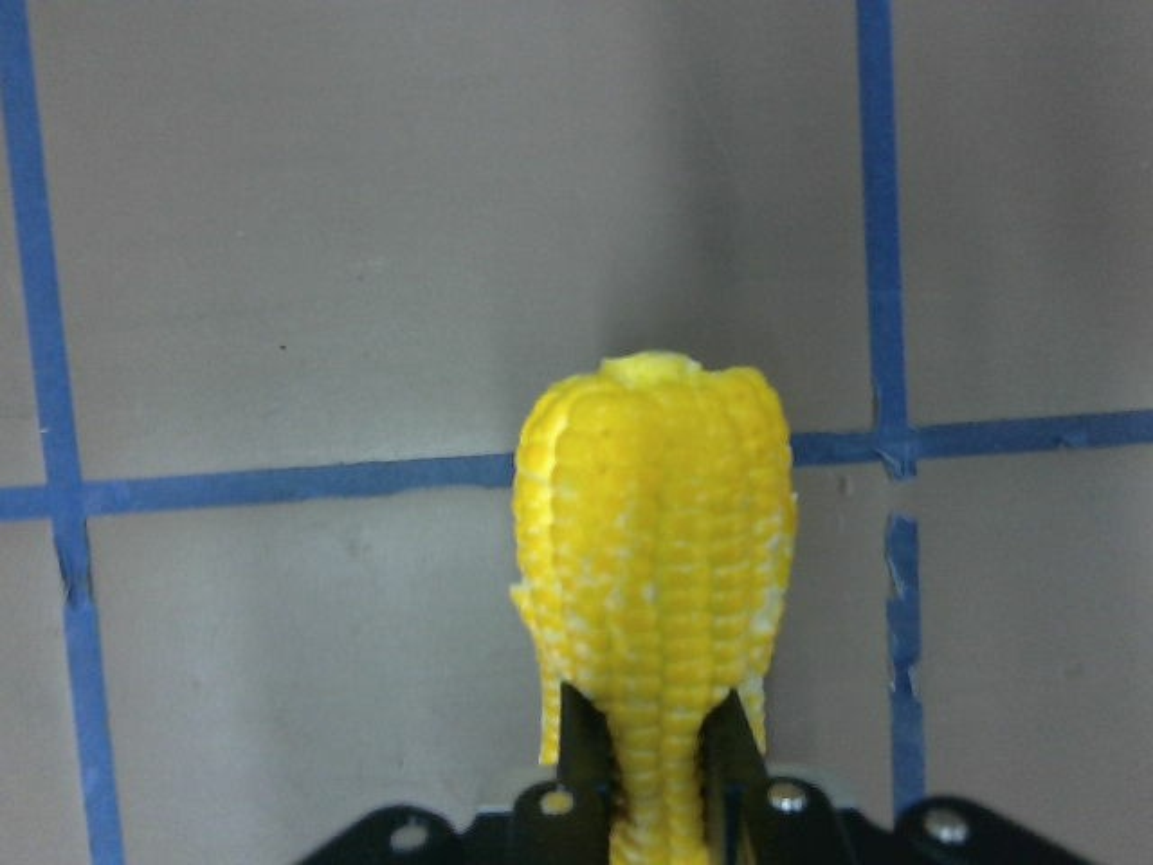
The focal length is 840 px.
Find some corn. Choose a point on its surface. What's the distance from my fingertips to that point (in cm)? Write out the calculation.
Where the fingertips would meet: pixel (646, 735), depth: about 16.0 cm
Corn: pixel (654, 503), depth: about 14.8 cm
Forward = object depth - fingertip depth = 14.8 - 16.0 = -1.2 cm
Right of the fingertips: about 0.1 cm
Down from the fingertips: about -4.5 cm
Distance = sqrt(forward^2 + right^2 + down^2) = sqrt((-1.2)^2 + 0.1^2 + (-4.5)^2) = 4.7 cm
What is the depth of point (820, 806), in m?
0.11
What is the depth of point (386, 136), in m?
0.23
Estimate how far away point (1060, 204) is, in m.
0.24
